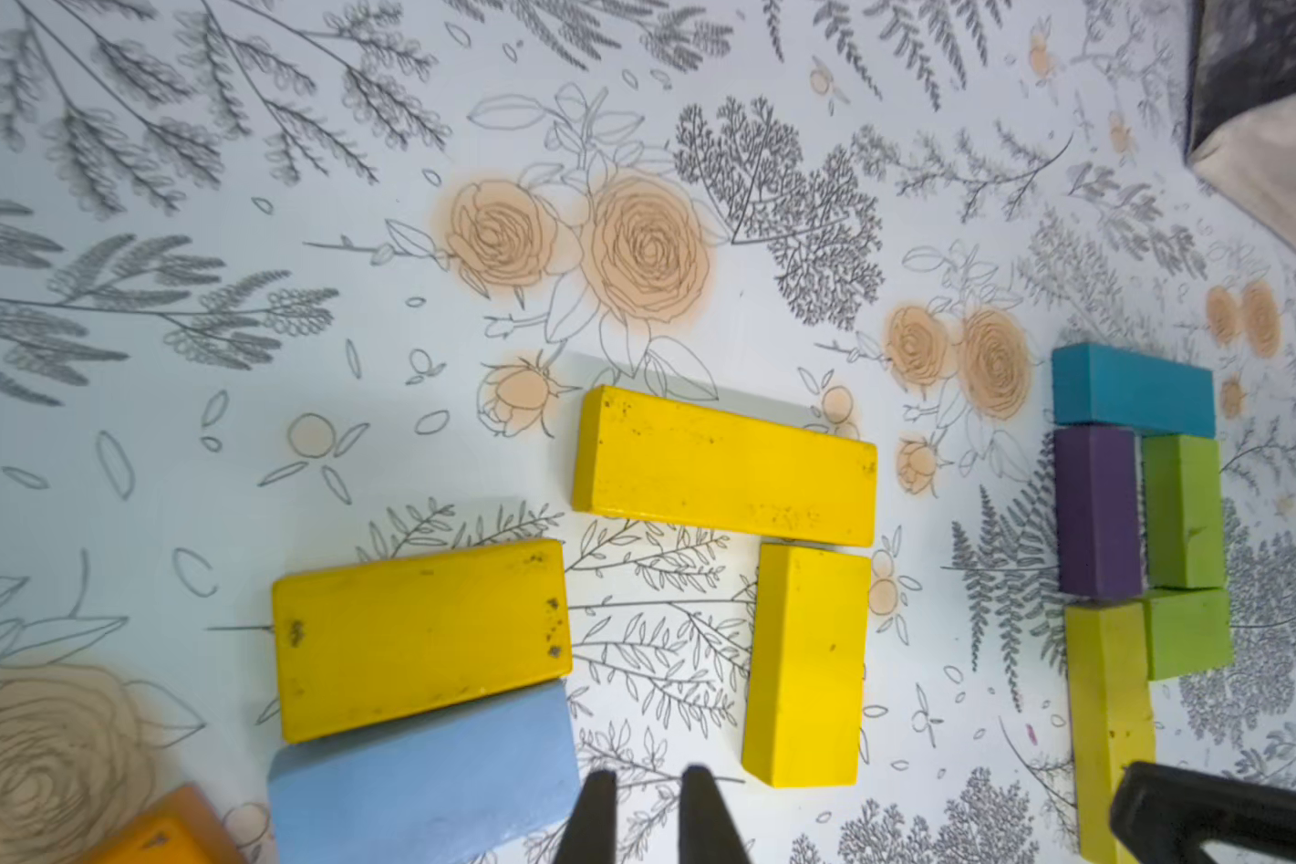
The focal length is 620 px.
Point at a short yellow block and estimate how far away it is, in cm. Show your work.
Pixel: (809, 624)
Edges: (752, 663), (863, 673)
Span in pixels = √((863 - 752)² + (673 - 663)²) = 111 px
Physical span ≈ 3.2 cm
Depth = focal length × physical span / span in pixels = 620 × 3.2 / 111 = 17.9 cm
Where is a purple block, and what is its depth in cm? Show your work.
Pixel: (1095, 449)
Edges: (1057, 514), (1139, 511)
Span in pixels = √((1139 - 1057)² + (514 - 511)²) = 82 px
Physical span ≈ 3.2 cm
Depth = focal length × physical span / span in pixels = 620 × 3.2 / 82 = 24.2 cm
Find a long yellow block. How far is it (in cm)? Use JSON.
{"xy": [669, 461], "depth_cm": 15.7}
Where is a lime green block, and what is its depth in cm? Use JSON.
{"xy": [1180, 461], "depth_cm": 25.7}
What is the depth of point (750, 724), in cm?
17.5
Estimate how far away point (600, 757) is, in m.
0.16
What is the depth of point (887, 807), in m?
0.20
